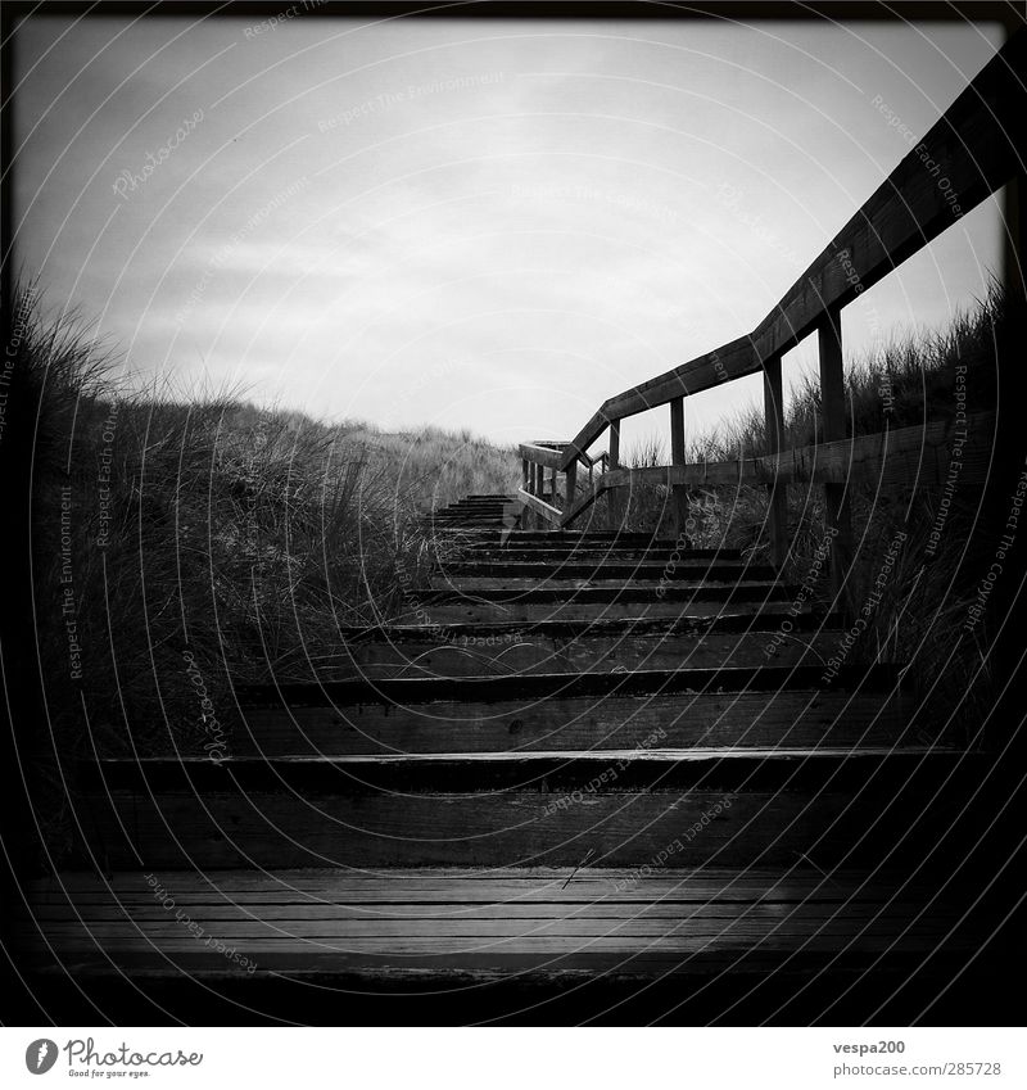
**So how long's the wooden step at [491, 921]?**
It's 1.21 m long.

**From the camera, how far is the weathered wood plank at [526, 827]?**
It's roughly 1.58 m from the lens.

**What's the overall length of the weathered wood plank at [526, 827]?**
Approximately 1.22 m.

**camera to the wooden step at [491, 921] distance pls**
1.40 m or so.

